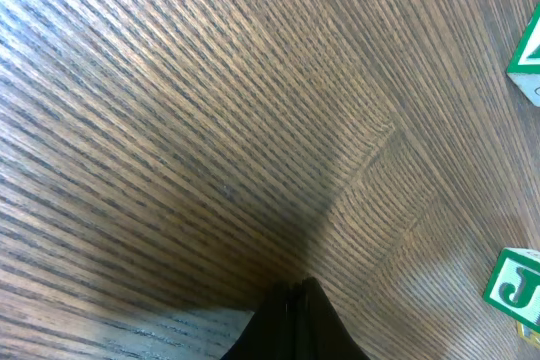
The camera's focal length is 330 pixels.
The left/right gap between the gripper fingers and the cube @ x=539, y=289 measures 109mm right.
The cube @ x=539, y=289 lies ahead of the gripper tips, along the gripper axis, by 37mm.
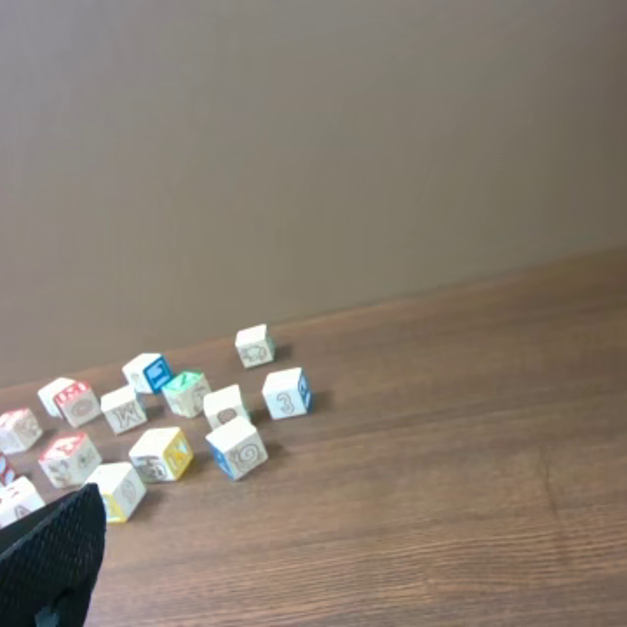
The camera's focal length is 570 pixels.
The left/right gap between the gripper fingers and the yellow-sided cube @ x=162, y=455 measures 160mm left.
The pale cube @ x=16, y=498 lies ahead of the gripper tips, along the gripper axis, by 240mm.
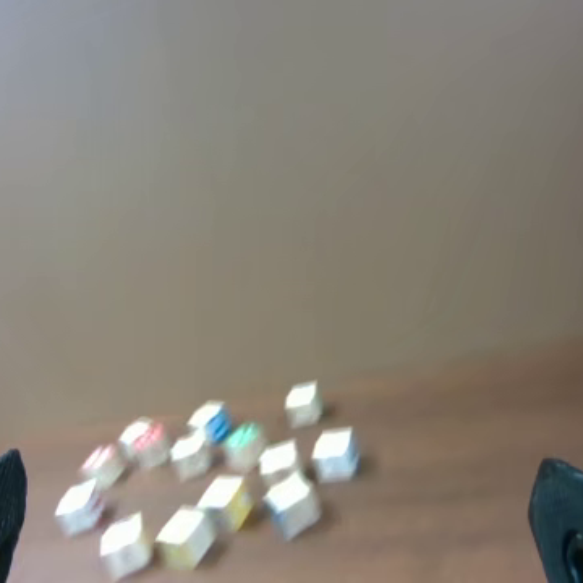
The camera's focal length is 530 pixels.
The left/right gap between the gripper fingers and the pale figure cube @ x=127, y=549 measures 127mm left.
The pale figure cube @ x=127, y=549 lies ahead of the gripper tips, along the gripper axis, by 232mm.
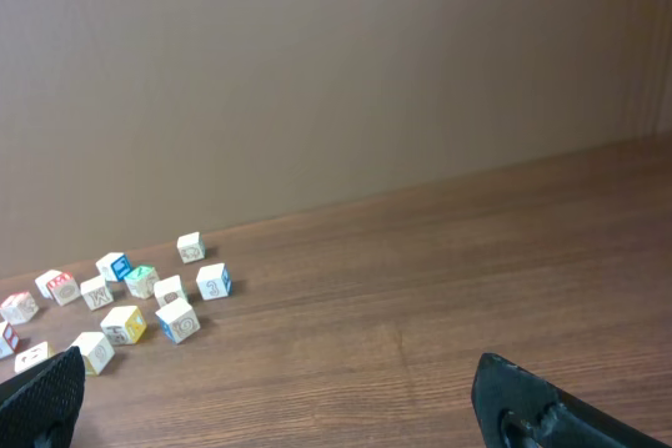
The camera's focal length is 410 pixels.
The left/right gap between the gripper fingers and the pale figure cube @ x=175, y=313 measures 105mm left.
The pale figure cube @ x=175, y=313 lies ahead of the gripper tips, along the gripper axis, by 260mm.
